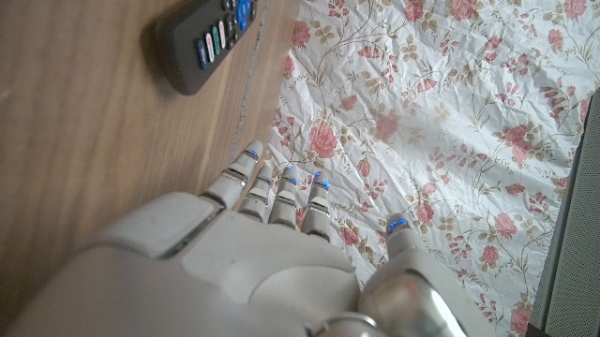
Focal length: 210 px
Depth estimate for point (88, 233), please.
It's 103 millimeters away.
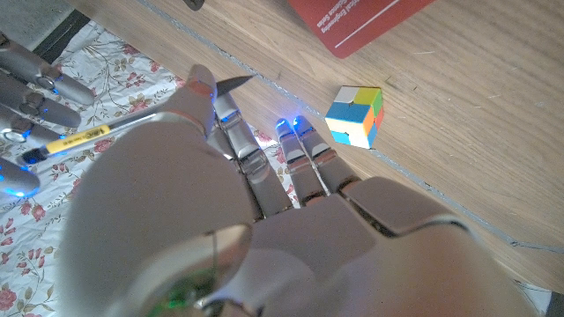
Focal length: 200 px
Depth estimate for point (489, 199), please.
It's 282 millimeters away.
